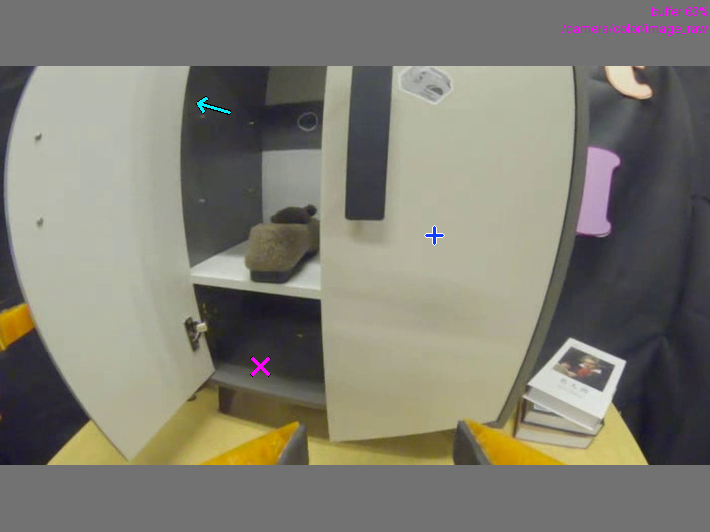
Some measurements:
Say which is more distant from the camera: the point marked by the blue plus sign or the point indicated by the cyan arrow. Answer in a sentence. When the point marked by the blue plus sign and the point indicated by the cyan arrow are compared by camera distance, the farther is the point indicated by the cyan arrow.
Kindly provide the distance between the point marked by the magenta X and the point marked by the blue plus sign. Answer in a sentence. The Euclidean distance from the point marked by the magenta X to the point marked by the blue plus sign measures 0.393 m.
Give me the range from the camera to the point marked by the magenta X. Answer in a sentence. As far as I can tell, the point marked by the magenta X is 0.520 m from the camera.
